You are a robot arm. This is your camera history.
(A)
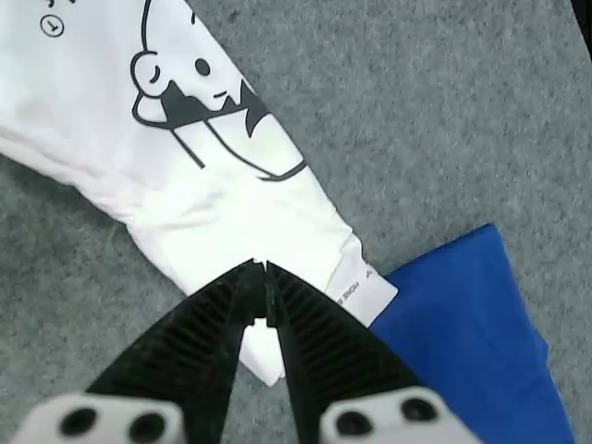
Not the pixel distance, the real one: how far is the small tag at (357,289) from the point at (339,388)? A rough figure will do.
Approximately 19 centimeters
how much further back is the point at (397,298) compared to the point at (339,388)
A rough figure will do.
Approximately 20 centimeters
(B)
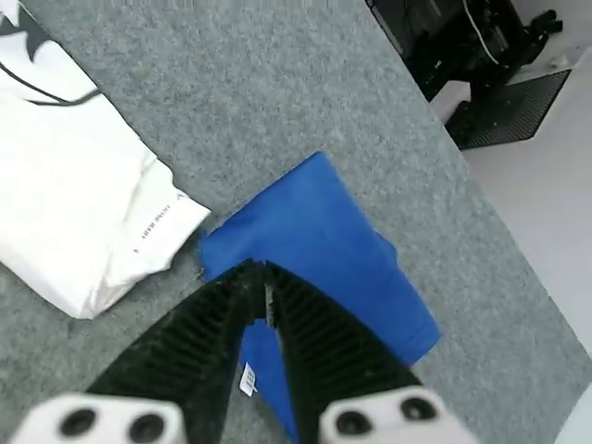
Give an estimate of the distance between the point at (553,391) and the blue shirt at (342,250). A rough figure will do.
Approximately 37 centimeters
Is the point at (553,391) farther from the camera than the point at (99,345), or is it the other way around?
The point at (553,391)
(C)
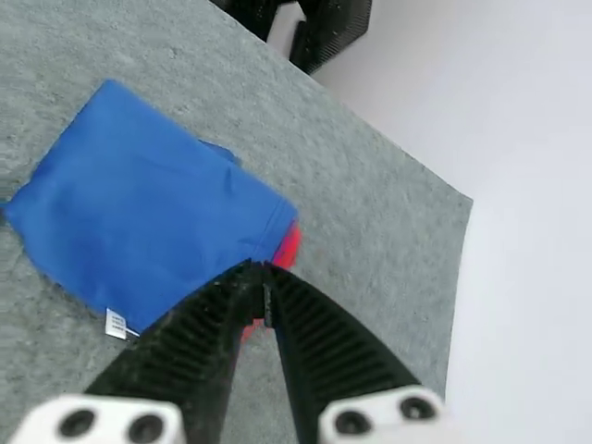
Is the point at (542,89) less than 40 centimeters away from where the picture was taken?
No
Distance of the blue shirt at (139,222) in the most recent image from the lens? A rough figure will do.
Approximately 30 centimeters
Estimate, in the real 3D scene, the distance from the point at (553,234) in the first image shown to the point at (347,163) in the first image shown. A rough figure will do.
Approximately 19 centimeters
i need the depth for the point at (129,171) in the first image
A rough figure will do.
Approximately 25 centimeters
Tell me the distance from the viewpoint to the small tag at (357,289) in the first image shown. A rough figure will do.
Approximately 27 centimeters
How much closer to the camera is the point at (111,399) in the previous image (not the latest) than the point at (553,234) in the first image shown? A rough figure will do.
26 centimeters
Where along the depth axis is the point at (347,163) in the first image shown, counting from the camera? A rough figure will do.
Approximately 29 centimeters
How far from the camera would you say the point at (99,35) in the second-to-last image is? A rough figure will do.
Approximately 29 centimeters
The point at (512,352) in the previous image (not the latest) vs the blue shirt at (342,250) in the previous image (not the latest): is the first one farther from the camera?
Yes
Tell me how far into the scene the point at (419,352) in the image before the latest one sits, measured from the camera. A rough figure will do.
Approximately 33 centimeters
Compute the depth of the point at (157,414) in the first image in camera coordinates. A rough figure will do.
Approximately 7 centimeters
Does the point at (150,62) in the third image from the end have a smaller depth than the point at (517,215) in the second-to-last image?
Yes
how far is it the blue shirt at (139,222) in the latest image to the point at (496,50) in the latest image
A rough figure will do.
Approximately 64 centimeters
